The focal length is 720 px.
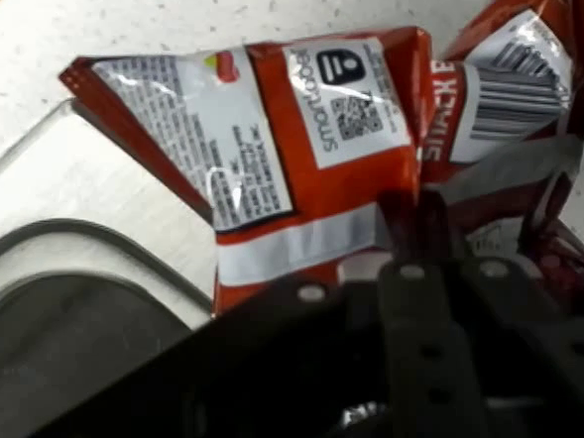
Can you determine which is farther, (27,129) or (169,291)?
(169,291)

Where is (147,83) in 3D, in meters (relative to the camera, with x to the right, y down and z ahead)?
(-0.032, -0.030, 0.159)

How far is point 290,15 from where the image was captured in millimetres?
272

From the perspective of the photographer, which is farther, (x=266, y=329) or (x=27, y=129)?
(x=27, y=129)

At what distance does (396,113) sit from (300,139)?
22 millimetres

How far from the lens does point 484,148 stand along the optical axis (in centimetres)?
16.8

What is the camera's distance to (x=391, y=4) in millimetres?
272

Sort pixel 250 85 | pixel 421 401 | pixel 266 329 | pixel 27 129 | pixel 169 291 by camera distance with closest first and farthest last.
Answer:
pixel 421 401 → pixel 266 329 → pixel 250 85 → pixel 27 129 → pixel 169 291

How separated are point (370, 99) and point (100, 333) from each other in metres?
0.207

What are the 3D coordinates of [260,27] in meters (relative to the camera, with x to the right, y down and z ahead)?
(-0.012, -0.074, 0.273)

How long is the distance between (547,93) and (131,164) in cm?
17.5

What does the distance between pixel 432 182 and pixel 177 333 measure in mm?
188

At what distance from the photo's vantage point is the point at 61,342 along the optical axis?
1.058 ft

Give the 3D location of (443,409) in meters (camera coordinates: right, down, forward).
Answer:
(0.018, 0.022, 0.086)

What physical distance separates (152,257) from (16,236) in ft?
0.185

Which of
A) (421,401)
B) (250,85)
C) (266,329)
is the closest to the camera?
(421,401)

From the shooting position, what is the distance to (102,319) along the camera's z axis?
0.319 metres

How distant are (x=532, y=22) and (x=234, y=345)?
107 mm

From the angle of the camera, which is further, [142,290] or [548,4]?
[142,290]

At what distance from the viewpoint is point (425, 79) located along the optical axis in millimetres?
161

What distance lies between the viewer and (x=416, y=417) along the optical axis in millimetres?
85

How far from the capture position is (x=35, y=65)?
275 mm

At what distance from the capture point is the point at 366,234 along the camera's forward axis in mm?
163
